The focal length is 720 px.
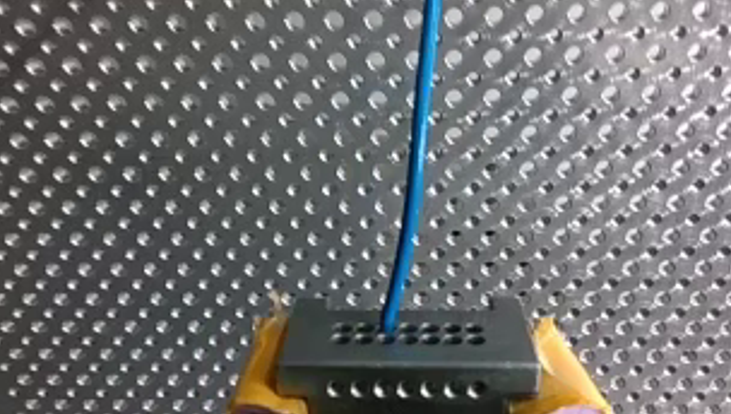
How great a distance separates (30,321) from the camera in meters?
0.461

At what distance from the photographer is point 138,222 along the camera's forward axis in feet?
1.398

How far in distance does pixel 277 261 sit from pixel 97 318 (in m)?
0.124

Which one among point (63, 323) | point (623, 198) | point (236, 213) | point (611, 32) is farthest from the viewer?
point (63, 323)

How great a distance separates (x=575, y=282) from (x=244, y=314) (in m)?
0.201

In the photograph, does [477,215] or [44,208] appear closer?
[477,215]

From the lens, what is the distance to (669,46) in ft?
1.179

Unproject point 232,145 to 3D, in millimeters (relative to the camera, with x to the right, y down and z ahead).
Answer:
(-73, -33, 402)

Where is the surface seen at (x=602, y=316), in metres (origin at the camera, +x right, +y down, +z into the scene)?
(0.141, 0.065, 0.424)

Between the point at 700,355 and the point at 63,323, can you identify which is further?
the point at 63,323

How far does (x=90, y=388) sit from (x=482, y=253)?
272 mm

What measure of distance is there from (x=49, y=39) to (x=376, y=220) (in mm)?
195

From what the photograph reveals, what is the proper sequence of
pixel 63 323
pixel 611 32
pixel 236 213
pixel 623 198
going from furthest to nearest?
pixel 63 323 → pixel 236 213 → pixel 623 198 → pixel 611 32

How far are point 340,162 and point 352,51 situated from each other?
6.1 centimetres

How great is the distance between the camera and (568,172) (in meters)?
0.392

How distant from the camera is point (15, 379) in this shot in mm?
481

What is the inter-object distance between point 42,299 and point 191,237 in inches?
4.25

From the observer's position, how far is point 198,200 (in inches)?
16.43

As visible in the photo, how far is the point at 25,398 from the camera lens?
1.597ft

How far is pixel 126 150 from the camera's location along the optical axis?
0.409m

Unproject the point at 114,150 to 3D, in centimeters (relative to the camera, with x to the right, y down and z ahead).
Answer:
(-13.9, -3.1, 41.0)

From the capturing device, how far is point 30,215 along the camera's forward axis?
431 millimetres

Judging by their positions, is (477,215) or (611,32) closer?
(611,32)
